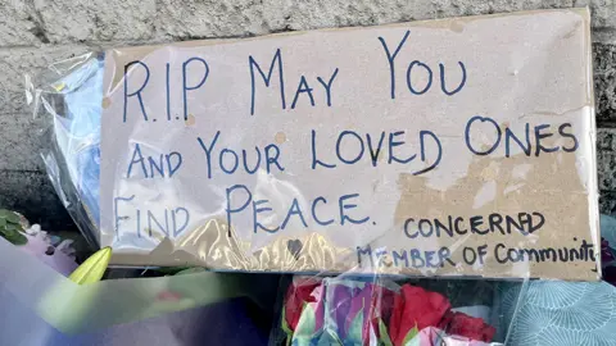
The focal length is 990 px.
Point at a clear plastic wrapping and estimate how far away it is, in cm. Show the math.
Pixel: (336, 148)
Edge pixels: (44, 151), (590, 148)
Apparent size = √((590 − 44)² + (151 − 148)²) = 546 px
Physical size ≈ 48.8 cm
Depth = focal length × physical size ÷ apparent size = 990 × 48.8 ÷ 546 = 88.5 cm
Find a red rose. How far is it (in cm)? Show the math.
Pixel: (467, 327)
Edge pixels: (443, 319), (493, 333)
Apparent size = √((493 − 443)² + (333 − 319)²) = 52 px
Physical size ≈ 4.3 cm
Depth = focal length × physical size ÷ apparent size = 990 × 4.3 ÷ 52 = 81.9 cm
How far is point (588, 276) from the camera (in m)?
0.82
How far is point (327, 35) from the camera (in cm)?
90.7
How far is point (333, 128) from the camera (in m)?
0.89
